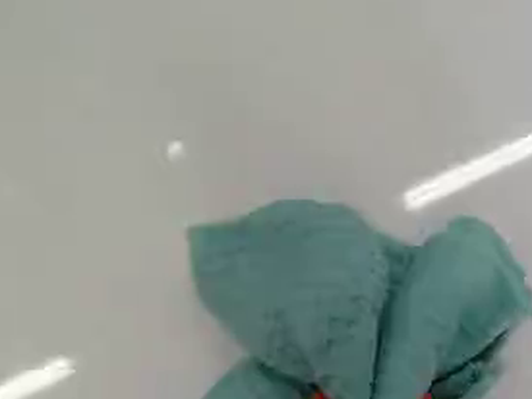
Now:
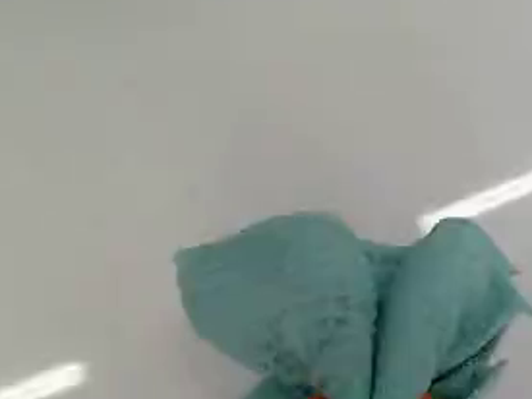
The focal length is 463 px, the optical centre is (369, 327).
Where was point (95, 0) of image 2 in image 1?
out of view
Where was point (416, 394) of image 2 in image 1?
moved
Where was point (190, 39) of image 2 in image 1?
out of view
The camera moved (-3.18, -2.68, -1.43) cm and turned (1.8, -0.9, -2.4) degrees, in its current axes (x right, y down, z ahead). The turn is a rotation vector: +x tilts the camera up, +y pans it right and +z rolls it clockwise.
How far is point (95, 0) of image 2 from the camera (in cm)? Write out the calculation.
In image 1: out of view, so can't triangulate
Depth by eye: about 30.5 cm
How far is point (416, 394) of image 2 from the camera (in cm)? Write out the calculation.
In image 1: it moved, so can't triangulate
Depth by eye: about 13.9 cm
